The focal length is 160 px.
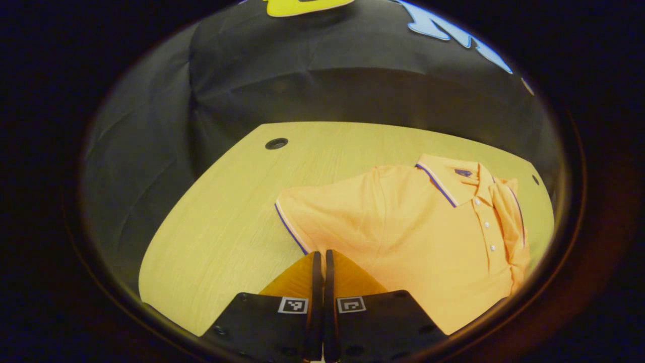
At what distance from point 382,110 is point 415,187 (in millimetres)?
285

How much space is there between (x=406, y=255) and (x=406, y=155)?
0.727ft

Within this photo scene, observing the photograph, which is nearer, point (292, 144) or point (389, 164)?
point (389, 164)

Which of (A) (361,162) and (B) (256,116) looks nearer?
(A) (361,162)

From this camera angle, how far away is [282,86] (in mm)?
381

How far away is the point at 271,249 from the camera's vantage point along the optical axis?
176mm

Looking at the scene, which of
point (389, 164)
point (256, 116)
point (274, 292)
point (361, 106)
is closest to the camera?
point (274, 292)

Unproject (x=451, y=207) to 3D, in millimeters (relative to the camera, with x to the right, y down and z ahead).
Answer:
(191, 38, 180)

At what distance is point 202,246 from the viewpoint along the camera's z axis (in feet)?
0.566

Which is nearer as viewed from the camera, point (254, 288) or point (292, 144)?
point (254, 288)

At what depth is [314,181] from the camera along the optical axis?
0.828 feet

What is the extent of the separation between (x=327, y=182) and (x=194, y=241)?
243 millimetres

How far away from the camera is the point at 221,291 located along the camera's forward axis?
0.129 metres

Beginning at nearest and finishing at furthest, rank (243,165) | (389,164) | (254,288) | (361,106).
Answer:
(254,288), (389,164), (243,165), (361,106)

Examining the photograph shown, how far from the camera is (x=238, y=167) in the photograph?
309 millimetres

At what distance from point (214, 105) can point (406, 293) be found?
2.588ft

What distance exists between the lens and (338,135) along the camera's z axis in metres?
0.363

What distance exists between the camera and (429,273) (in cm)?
12.6

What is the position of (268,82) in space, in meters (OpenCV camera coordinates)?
(-0.164, -0.353, 0.377)

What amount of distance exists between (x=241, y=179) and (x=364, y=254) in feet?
0.827

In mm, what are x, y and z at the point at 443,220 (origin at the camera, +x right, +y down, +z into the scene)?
(166, 55, 170)

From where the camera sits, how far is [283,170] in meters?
0.284
